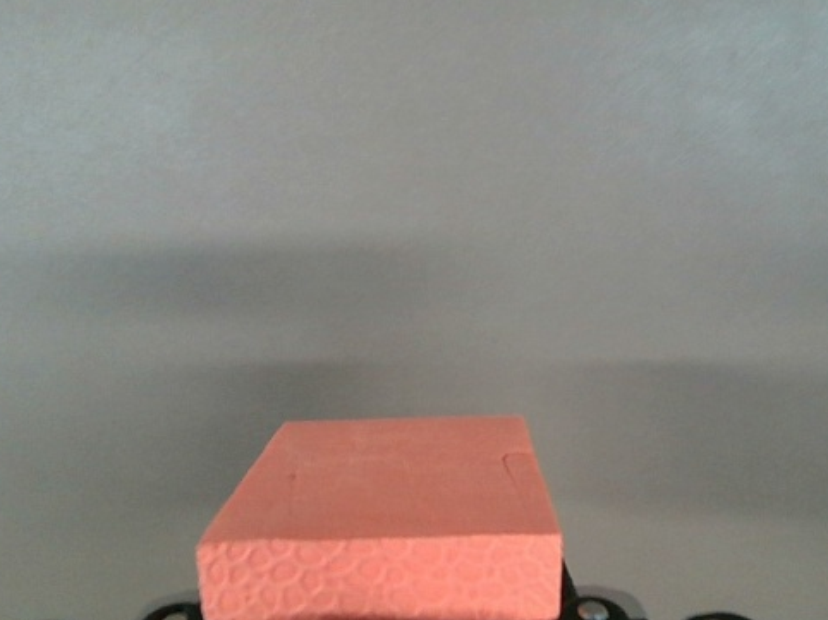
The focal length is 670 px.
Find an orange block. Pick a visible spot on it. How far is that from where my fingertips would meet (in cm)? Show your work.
Where the fingertips would meet: pixel (401, 546), depth: about 16.4 cm
Orange block: pixel (378, 564), depth: about 10.6 cm
Forward = object depth - fingertip depth = 10.6 - 16.4 = -5.8 cm
Right of the fingertips: about 0.0 cm
Down from the fingertips: about -1.8 cm
Distance = sqrt(forward^2 + right^2 + down^2) = sqrt((-5.8)^2 + 0.0^2 + (-1.8)^2) = 6.1 cm
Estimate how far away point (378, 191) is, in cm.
28.5
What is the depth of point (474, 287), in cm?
28.9
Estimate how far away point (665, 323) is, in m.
0.284
